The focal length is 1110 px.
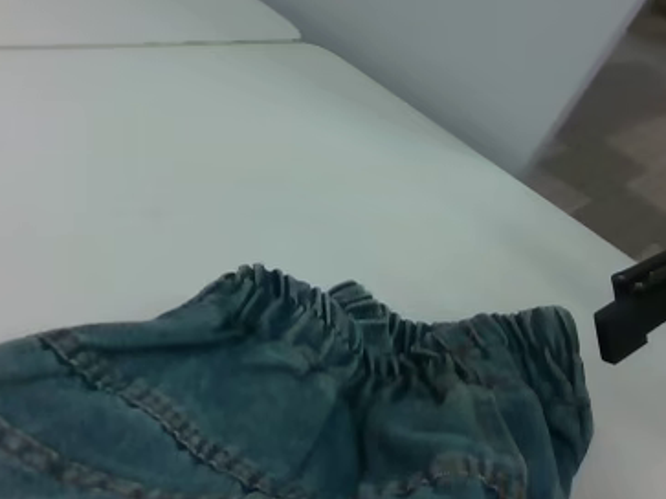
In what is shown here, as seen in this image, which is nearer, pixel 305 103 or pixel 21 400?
pixel 21 400

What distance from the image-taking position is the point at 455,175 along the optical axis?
0.753 metres

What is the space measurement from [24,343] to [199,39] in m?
0.403

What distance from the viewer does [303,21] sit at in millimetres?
900

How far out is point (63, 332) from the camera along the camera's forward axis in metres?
0.368

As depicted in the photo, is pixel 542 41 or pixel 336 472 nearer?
pixel 336 472

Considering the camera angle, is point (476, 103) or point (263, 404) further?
point (476, 103)

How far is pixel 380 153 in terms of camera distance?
2.357ft

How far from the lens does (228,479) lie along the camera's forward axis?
1.132ft

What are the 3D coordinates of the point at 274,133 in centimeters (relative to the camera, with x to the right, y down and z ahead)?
(-3.5, -6.9, 65.6)

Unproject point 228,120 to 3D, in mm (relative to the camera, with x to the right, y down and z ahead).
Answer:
(-60, -75, 637)

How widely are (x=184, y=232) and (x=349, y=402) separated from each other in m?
0.135

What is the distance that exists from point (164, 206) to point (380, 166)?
218 mm

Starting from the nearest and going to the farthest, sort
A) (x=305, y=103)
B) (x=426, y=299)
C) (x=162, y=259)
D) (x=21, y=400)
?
(x=21, y=400), (x=162, y=259), (x=426, y=299), (x=305, y=103)

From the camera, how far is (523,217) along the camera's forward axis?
747mm

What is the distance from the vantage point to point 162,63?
66.2 centimetres

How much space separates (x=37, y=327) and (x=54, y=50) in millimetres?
254

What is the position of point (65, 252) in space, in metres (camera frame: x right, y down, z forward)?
(-0.106, 0.001, 0.440)

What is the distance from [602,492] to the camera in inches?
19.45

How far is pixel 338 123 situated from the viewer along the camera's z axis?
72.8 centimetres

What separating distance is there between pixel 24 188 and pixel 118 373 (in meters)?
0.131

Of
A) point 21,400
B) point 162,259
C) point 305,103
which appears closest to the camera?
point 21,400

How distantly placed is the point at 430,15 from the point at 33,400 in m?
0.581
